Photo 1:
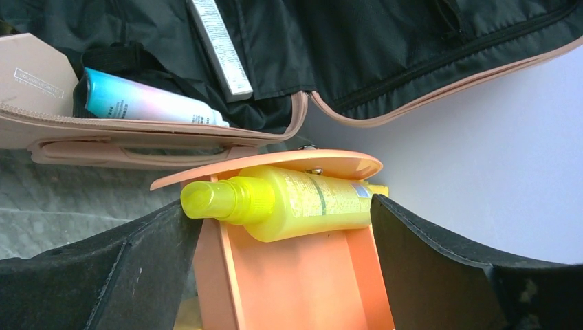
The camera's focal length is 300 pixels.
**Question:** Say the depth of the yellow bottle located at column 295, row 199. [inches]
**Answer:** It's 6.3 inches away.

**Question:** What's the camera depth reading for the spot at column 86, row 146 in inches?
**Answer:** Estimated at 8.3 inches.

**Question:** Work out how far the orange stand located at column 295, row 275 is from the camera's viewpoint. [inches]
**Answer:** Its depth is about 9.2 inches.

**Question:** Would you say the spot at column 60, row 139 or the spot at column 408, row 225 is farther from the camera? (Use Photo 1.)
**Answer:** The spot at column 60, row 139.

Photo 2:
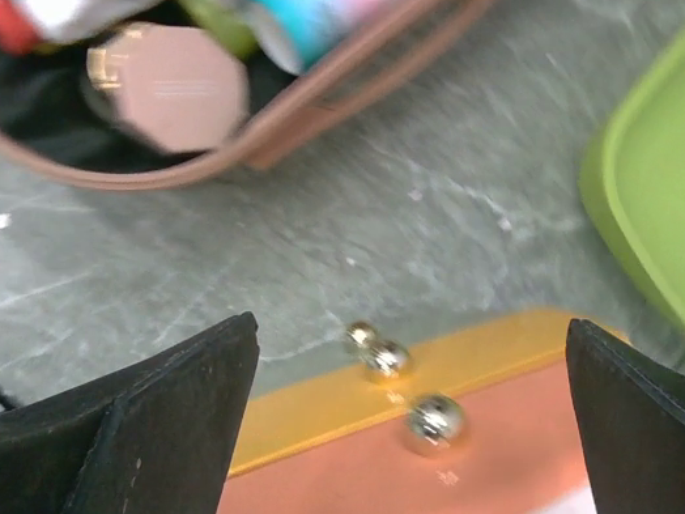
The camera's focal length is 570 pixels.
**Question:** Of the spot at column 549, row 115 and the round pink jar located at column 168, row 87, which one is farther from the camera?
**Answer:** The spot at column 549, row 115 is more distant.

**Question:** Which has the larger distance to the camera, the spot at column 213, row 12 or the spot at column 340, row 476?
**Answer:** The spot at column 213, row 12 lies farther out.

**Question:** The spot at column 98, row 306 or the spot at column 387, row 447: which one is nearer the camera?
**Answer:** the spot at column 387, row 447

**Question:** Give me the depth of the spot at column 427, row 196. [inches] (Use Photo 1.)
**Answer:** Depth: 22.4 inches.

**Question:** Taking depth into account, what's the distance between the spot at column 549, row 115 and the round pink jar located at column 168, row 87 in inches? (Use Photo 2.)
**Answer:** Around 10.9 inches, point to point.

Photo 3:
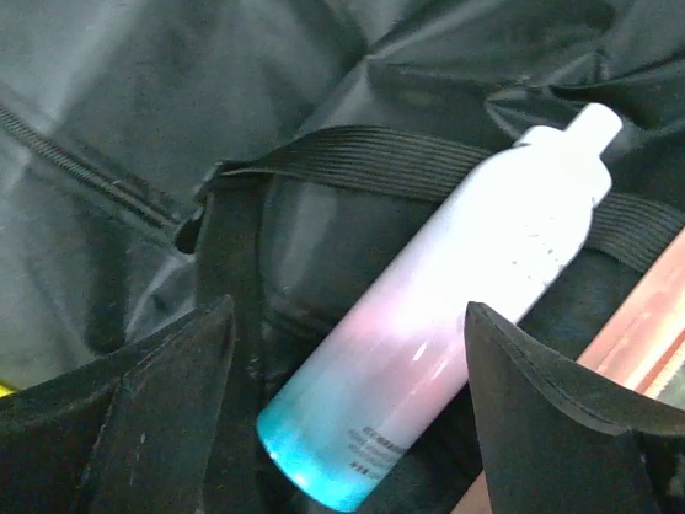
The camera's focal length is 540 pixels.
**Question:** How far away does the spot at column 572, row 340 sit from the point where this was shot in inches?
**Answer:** About 6.5 inches.

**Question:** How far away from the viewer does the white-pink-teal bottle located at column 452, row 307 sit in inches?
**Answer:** I'd say 6.3 inches.

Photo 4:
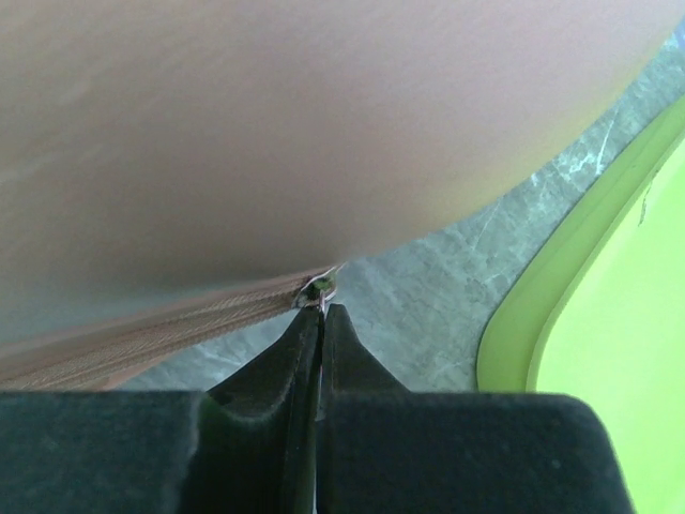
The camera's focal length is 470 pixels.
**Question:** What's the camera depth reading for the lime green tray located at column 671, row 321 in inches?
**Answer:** Depth: 14.0 inches.

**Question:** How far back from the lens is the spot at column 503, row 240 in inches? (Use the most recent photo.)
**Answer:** 11.8 inches or so.

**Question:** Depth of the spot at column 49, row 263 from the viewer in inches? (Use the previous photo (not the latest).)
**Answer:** The depth is 6.6 inches.

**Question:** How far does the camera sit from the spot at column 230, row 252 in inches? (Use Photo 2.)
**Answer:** I'd say 15.7 inches.

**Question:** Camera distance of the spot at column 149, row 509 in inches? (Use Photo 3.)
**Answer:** Approximately 3.7 inches.

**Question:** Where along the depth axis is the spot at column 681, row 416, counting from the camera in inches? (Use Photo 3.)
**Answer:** Close to 2.7 inches.

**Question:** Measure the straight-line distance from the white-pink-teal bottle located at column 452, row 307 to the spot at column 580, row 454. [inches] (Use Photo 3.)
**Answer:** Just about 3.7 inches.

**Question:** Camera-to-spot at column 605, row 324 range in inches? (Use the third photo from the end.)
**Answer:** Maybe 17.5 inches.

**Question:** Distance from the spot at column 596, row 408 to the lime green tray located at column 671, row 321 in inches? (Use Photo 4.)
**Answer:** Just about 3.9 inches.

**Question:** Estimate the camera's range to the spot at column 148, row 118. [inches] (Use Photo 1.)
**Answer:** 10.3 inches, roughly.

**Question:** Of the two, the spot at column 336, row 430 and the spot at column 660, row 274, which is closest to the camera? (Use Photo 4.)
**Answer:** Should be the spot at column 336, row 430.

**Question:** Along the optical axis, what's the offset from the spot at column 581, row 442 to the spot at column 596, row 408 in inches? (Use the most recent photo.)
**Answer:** 11.5 inches behind.

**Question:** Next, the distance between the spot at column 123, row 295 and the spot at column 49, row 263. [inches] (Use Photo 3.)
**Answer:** About 1.0 inches.

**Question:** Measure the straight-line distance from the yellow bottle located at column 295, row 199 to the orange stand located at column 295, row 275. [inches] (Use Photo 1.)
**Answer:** About 4.0 inches, straight-line.

